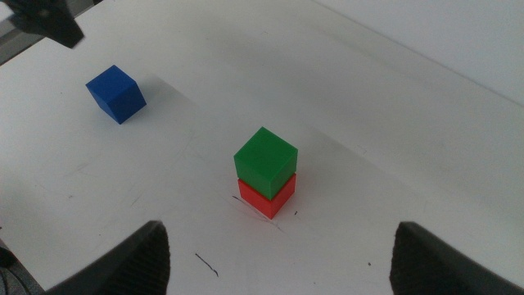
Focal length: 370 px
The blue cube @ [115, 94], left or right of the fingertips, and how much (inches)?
8.2 inches left
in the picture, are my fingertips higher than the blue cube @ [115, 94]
no
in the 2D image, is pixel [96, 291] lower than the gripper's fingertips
yes
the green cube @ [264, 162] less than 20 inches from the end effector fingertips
yes
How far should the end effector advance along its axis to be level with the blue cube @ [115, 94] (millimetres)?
397 millimetres
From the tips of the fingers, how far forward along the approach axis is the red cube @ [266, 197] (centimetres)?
27.8 centimetres
